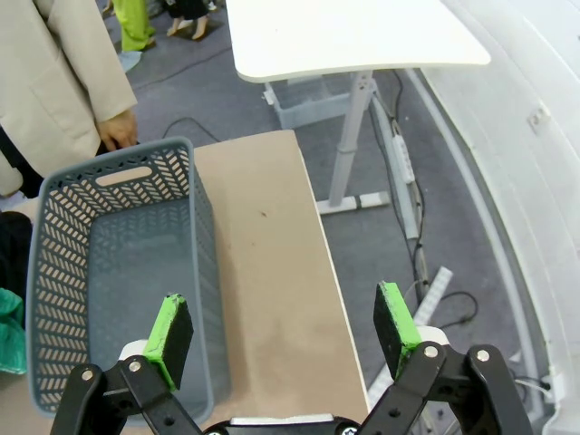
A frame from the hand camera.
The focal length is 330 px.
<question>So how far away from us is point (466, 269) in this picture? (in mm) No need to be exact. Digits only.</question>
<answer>1334</answer>
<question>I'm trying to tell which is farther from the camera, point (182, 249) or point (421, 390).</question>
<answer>point (182, 249)</answer>
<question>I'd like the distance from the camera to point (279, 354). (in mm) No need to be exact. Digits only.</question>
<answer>381</answer>
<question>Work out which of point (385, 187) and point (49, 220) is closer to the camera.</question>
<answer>point (49, 220)</answer>
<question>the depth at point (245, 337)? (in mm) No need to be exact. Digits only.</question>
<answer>391</answer>
